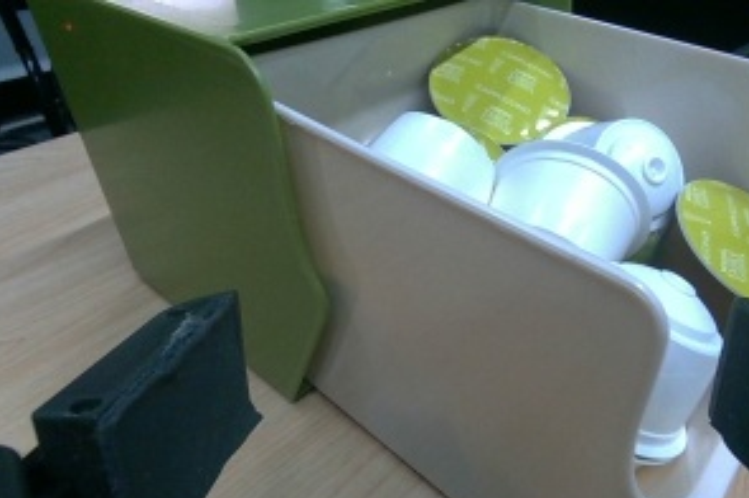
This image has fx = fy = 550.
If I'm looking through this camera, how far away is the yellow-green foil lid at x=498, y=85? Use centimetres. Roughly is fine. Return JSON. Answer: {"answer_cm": 20}
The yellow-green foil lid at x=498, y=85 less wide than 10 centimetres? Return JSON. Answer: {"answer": true}
